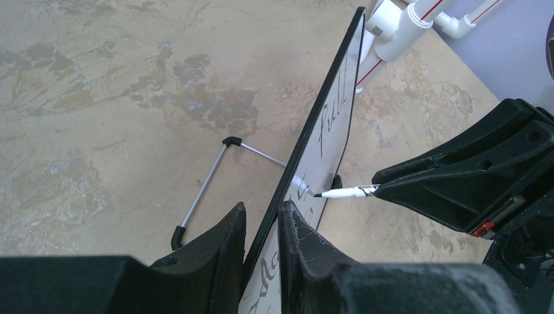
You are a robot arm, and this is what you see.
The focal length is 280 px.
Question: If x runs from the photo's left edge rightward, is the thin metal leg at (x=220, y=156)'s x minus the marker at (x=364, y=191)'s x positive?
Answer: no

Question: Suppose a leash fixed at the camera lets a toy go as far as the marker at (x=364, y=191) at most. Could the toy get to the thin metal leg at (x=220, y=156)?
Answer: no

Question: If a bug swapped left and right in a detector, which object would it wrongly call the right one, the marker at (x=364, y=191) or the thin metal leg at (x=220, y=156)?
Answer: the thin metal leg

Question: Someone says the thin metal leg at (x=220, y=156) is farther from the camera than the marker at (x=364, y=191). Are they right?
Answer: yes

